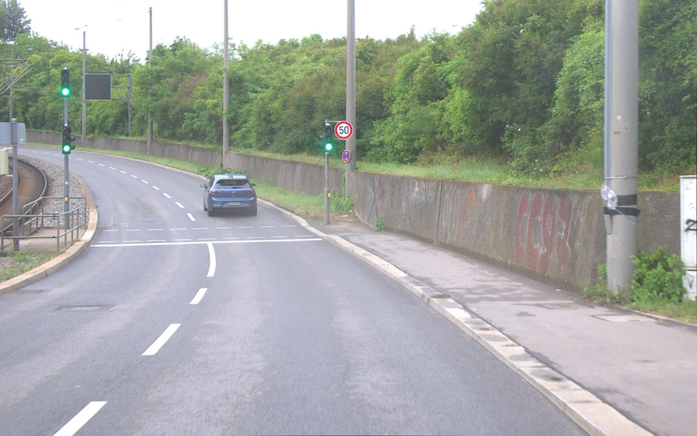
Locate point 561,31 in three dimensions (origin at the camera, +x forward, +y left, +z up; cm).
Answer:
(2531, -439, 367)

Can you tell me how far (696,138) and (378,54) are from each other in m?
31.5

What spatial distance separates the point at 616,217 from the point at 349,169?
2964 cm

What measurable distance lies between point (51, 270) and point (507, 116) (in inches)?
411

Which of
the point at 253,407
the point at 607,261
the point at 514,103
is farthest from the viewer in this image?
the point at 514,103

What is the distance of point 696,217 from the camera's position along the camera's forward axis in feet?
48.1

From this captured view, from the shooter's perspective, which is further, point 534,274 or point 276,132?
point 276,132

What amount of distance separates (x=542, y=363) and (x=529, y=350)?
0.90 m

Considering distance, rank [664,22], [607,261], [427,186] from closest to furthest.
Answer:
1. [607,261]
2. [664,22]
3. [427,186]

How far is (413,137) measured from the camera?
40.6m

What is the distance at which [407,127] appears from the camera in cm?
4126

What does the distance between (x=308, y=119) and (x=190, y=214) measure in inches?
479

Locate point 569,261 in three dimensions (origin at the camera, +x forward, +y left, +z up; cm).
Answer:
(1809, -325, -69)

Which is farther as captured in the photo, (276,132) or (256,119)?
(256,119)

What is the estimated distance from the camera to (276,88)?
6246 centimetres

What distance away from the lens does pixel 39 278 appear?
22722 mm

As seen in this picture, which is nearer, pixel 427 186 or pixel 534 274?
pixel 534 274

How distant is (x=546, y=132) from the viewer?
2730cm

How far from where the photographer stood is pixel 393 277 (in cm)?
2165

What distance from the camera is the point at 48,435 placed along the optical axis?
26.4ft

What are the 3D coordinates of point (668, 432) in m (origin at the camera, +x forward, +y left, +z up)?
(7.33, -1.90, -1.28)

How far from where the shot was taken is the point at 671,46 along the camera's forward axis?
17291 mm

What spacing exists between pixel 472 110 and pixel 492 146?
188 centimetres
